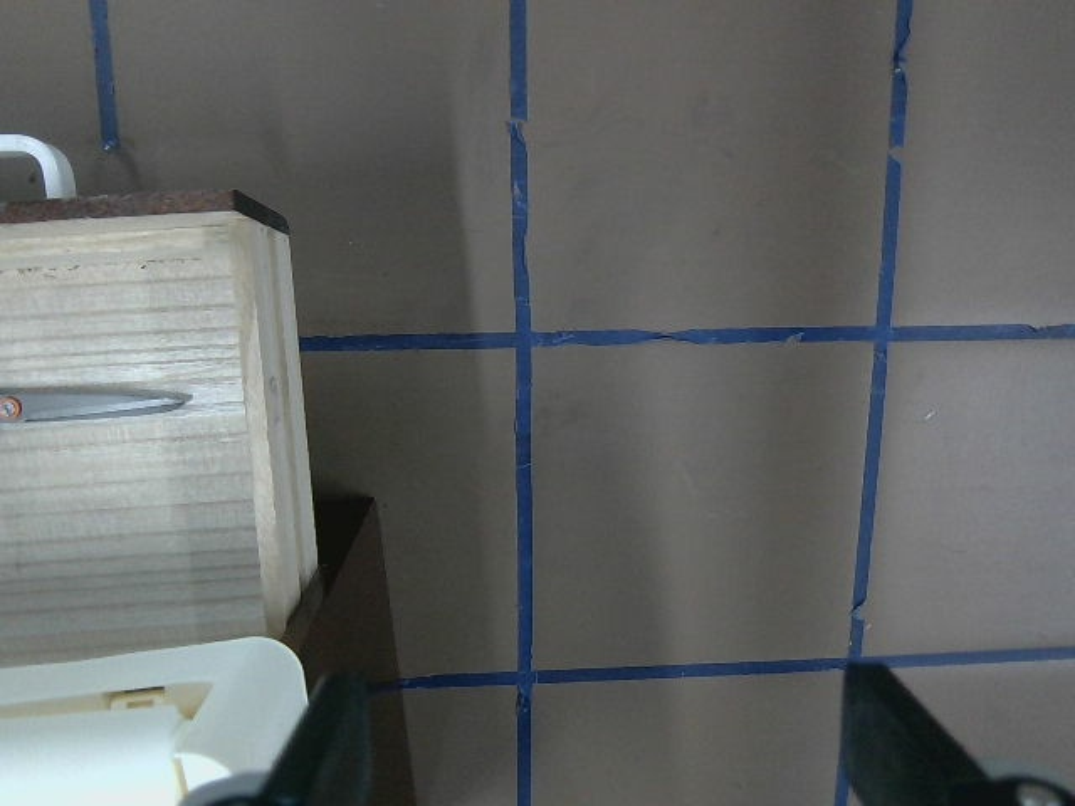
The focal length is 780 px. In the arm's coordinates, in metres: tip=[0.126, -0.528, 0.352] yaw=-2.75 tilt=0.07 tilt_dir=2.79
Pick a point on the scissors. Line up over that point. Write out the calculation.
Scissors: pixel (20, 403)
Going straight down, the gripper lands at: (532, 415)
Gap right in the picture ~ -0.251 m
Gap up in the picture ~ 0.030 m
Picture right, in the arm's axes = (cos(yaw), sin(yaw)) = (cos(-2.75), sin(-2.75)) = (-0.924, -0.382)
Picture up, in the arm's axes = (-sin(yaw), cos(yaw)) = (0.382, -0.924)
Move = gap right * picture right + gap up * picture up = -0.251 * (-0.924, -0.382) + 0.030 * (0.382, -0.924) = (0.243, 0.068) m
New position = tip + move = (0.126, -0.528) + (0.243, 0.068) = (0.369, -0.460) m
Distance to move = sqrt(0.243**2 + 0.068**2) = 0.252 m
Lined up before moving (within 0.02 m)? 0.252 >= 0.02, so no
